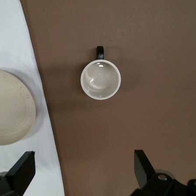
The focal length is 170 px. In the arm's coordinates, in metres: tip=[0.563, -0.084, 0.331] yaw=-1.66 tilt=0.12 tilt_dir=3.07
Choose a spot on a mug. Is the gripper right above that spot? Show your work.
Mug: at (101, 80)
Spot straight below the gripper: (90, 85)
Offset right in the image ≈ 0.031 m
Offset up in the image ≈ 0.016 m
Image right, in the arm's axes = (cos(yaw), sin(yaw)) = (cos(-1.66), sin(-1.66)) = (-0.089, -0.996)
Image up, in the arm's axes = (-sin(yaw), cos(yaw)) = (0.996, -0.089)
Move = offset right · image right + offset up · image up = 0.031 · (-0.089, -0.996) + 0.016 · (0.996, -0.089) = (0.013, -0.032) m
New position = tip + move = (0.563, -0.084) + (0.013, -0.032) = (0.576, -0.116) m
Length of the move = √(0.013² + (-0.032)²) = 0.035 m
Lined up (within 0.02 m)? 0.035 ≥ 0.02, so no
